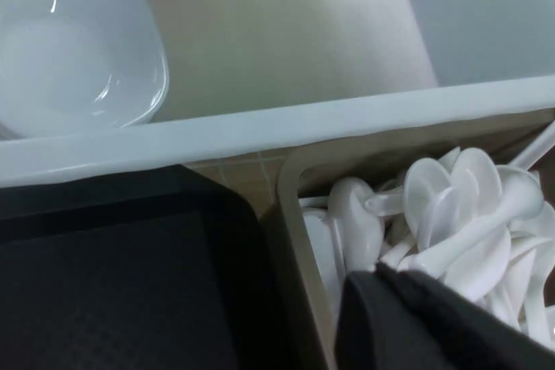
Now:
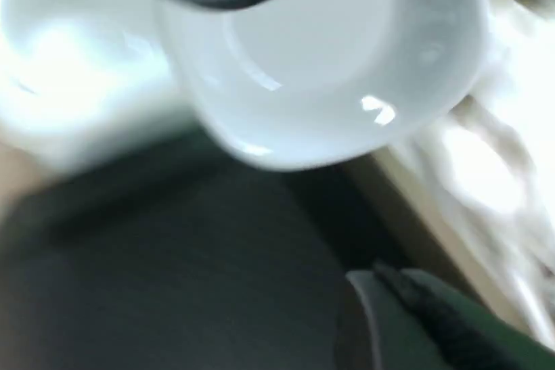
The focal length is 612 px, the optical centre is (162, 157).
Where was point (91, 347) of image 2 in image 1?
out of view
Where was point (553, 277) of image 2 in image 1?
out of view
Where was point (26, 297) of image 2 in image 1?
out of view
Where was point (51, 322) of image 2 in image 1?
out of view
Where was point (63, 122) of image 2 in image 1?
out of view
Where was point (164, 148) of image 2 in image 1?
hidden
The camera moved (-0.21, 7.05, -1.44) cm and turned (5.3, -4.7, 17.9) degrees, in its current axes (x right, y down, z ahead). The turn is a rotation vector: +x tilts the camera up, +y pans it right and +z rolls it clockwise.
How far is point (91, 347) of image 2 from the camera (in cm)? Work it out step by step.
Same point in image 1: out of view, so can't triangulate
Depth ≈ 39.3 cm
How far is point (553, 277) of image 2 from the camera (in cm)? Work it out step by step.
Same point in image 1: out of view, so can't triangulate
Depth ≈ 37.4 cm
